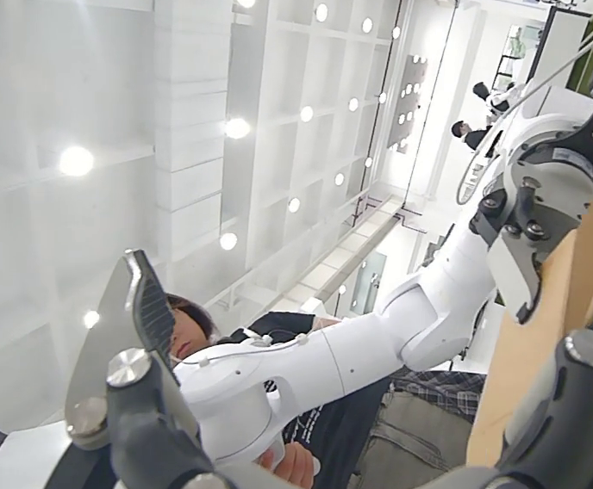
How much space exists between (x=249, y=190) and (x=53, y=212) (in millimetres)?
2087

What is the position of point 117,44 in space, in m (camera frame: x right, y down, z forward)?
(-1.686, -1.899, 4.063)

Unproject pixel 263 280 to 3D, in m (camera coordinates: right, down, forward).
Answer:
(-0.483, 0.476, 6.202)

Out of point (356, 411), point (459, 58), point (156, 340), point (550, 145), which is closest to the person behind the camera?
point (156, 340)

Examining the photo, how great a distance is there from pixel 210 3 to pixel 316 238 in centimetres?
360.1

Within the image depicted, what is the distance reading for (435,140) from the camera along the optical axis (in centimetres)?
615.9

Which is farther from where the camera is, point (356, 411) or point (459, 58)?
point (459, 58)

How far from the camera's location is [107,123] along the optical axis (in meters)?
4.251

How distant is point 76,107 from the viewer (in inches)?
158.15

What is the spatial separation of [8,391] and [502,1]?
289.60 inches

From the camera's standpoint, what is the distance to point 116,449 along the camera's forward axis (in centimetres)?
7.7

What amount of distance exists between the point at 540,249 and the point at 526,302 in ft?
0.149

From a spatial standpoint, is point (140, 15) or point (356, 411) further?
point (140, 15)

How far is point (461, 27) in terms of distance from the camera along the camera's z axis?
219.57 inches

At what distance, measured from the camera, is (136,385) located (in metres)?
0.085

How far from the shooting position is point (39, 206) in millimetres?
4056

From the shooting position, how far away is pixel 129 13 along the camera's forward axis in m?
4.037

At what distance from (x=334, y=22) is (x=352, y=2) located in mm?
466

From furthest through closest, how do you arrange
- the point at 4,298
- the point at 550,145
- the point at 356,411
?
the point at 4,298
the point at 356,411
the point at 550,145

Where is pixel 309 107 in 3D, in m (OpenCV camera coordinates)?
(0.159, -1.966, 5.782)

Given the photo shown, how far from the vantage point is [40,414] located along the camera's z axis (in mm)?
4665

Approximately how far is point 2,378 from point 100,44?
3.235 meters
